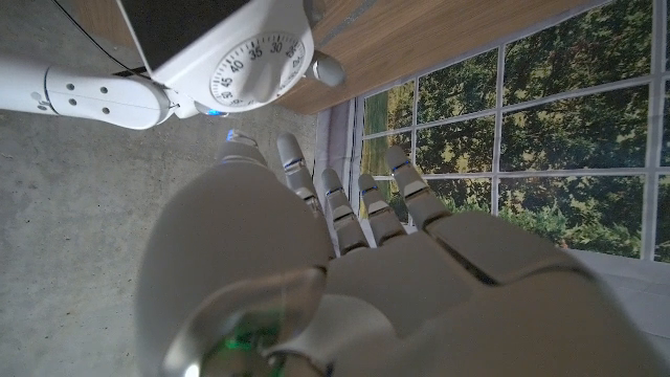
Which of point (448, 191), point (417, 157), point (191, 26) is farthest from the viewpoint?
point (417, 157)

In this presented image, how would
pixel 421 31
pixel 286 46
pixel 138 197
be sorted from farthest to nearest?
1. pixel 138 197
2. pixel 421 31
3. pixel 286 46

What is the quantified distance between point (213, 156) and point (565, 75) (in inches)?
37.31

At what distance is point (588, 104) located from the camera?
40.5cm

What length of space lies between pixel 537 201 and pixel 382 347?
560 millimetres

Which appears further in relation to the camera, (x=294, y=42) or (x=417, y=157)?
(x=417, y=157)

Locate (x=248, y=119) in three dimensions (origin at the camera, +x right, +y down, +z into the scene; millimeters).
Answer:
(-317, -267, 910)

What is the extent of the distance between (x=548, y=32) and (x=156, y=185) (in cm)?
104.7

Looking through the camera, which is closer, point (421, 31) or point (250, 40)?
point (250, 40)

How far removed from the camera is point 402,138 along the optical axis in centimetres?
68.6

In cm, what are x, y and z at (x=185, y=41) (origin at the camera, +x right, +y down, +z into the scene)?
(-6.5, -6.3, 10.4)

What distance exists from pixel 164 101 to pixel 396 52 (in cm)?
51.6

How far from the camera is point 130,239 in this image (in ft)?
2.313

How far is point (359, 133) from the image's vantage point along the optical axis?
0.819 metres

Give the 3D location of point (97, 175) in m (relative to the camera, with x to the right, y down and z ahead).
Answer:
(-0.656, -0.049, 0.659)

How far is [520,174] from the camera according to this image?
47.3 cm

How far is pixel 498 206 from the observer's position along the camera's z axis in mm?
499

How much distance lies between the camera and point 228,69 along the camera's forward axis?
12.4 centimetres

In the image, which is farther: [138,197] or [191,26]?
[138,197]

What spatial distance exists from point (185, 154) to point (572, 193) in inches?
39.29

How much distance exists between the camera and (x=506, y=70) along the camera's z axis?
49.8 cm

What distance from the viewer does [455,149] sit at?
0.570 metres

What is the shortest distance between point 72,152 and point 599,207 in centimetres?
117.7
